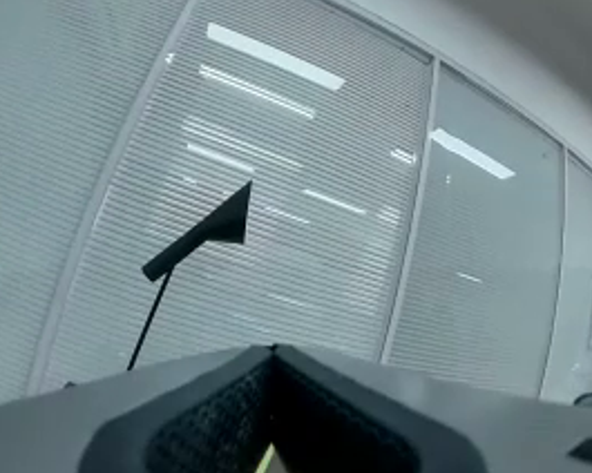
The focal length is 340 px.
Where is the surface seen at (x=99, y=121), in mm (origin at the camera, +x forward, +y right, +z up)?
(908, -614, 349)

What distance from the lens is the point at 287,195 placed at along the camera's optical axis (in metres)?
1.112

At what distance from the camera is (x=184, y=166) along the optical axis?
999 millimetres

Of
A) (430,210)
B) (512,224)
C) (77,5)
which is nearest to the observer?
(77,5)

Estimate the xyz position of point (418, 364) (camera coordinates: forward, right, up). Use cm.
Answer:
(125.3, 47.0, -49.9)

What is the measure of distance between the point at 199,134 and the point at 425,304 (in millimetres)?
1033

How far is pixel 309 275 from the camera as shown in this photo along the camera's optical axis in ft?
3.702

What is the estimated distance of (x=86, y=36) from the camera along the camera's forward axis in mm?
885

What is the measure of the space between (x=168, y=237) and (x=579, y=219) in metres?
2.237

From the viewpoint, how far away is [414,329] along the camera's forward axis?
49.25 inches

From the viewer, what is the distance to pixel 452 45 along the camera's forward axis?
1.443 meters

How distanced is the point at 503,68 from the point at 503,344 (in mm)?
1441

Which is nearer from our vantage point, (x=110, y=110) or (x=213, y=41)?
(x=110, y=110)

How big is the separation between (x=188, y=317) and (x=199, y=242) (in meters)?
0.377

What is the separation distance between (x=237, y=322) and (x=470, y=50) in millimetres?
1698

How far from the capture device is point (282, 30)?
3.712 ft

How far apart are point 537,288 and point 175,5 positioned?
206.7 centimetres

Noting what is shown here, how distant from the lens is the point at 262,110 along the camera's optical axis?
3.584 ft

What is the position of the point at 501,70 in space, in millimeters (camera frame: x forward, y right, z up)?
(1568, 1150, 877)

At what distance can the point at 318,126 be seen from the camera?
45.78 inches

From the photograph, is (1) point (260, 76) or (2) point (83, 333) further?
(1) point (260, 76)

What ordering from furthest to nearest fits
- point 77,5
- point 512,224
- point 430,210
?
point 512,224 → point 430,210 → point 77,5
